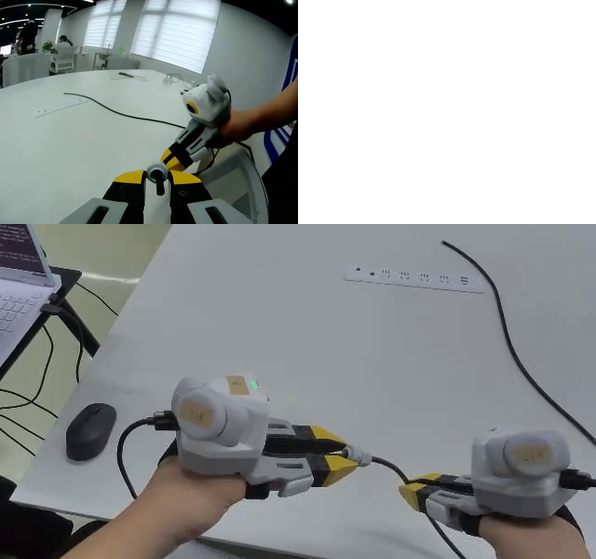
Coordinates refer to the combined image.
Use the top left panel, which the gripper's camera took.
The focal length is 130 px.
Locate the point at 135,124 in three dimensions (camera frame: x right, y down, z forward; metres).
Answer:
(-0.056, 0.052, 0.524)

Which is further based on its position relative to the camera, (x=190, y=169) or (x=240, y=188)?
(x=190, y=169)

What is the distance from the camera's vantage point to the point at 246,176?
181mm

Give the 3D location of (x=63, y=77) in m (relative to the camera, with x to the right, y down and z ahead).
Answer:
(-0.723, -0.289, 0.848)

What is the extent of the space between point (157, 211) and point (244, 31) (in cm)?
285.4

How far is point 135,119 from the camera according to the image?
0.562 m

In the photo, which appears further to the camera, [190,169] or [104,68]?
[104,68]

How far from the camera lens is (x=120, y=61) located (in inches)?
67.62

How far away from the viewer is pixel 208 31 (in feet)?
6.420

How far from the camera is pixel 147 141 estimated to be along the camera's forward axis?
0.444 m

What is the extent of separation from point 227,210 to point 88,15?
19.164ft

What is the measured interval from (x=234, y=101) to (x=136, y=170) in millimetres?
2401

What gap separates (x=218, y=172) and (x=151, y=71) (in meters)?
1.962

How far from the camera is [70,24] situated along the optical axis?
14.078ft

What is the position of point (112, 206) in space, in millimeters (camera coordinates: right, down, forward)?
(-21, 52, 54)

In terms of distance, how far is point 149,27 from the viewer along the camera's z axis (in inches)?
100.95

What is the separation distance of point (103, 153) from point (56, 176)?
16.1 centimetres

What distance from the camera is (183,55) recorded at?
2385 millimetres

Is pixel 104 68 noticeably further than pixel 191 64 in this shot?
Yes

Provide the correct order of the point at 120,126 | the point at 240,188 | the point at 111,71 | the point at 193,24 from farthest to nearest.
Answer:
the point at 193,24
the point at 111,71
the point at 120,126
the point at 240,188

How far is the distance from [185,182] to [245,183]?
0.713ft

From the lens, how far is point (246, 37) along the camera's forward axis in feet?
5.054

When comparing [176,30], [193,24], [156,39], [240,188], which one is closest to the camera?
[240,188]
